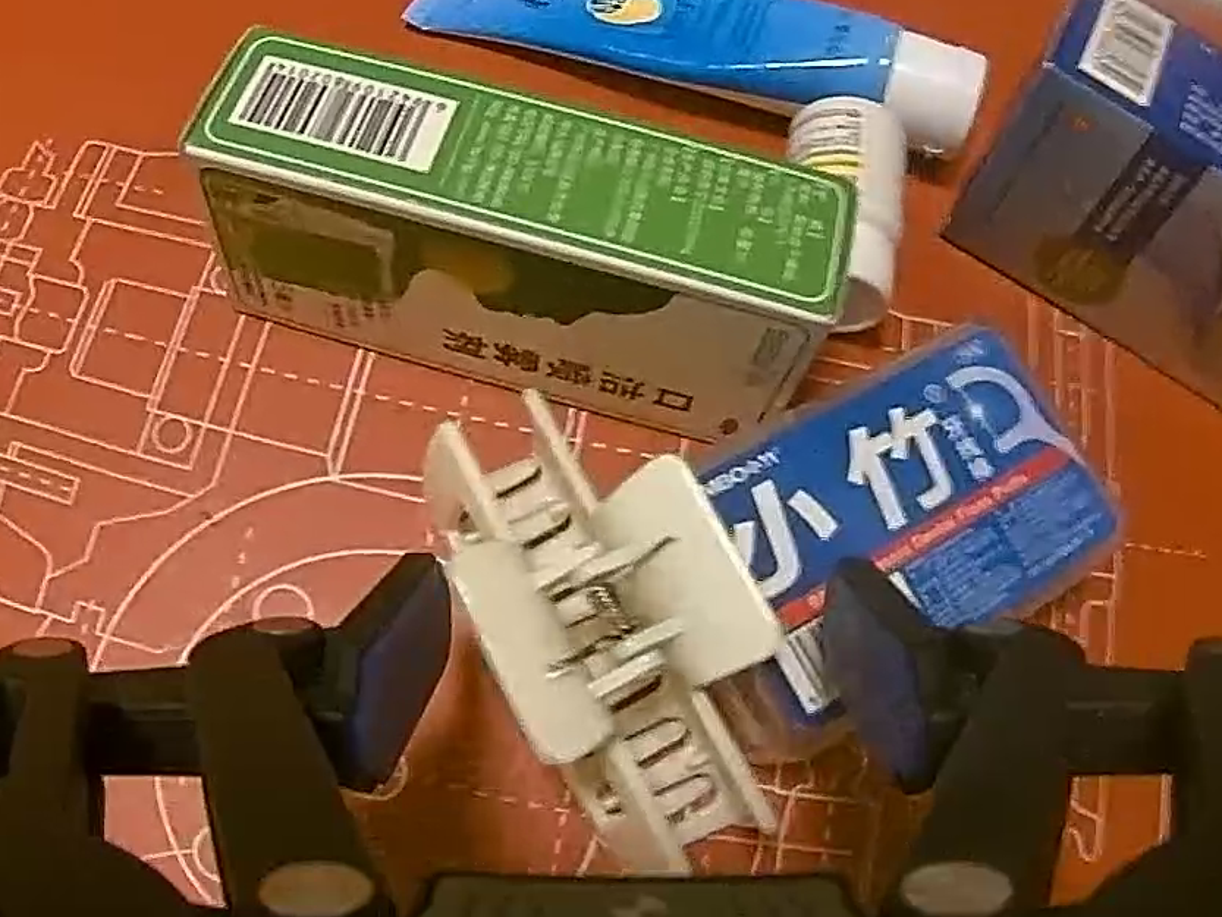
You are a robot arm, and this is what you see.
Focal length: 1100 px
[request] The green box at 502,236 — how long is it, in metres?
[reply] 0.11m.
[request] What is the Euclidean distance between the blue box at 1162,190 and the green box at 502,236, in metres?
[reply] 0.13m.
